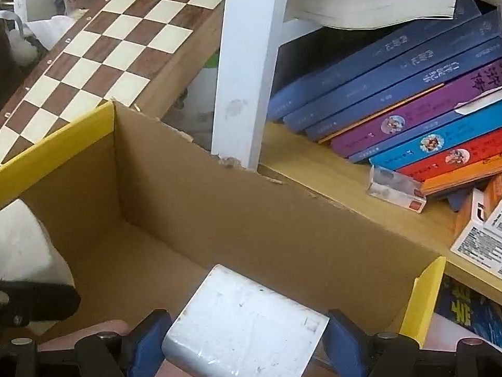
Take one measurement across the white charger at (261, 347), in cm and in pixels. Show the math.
Real span ~ 4.6 cm
Edges: (183, 308), (305, 369)
Apparent span = sqrt((305 - 183)**2 + (369 - 308)**2) = 136 px
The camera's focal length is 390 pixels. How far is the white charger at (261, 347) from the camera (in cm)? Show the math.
Distance = focal length * real span / apparent span = 390 * 4.6 / 136 = 13.2 cm
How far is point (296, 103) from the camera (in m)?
0.367
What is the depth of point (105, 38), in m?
0.324
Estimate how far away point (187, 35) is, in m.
0.307
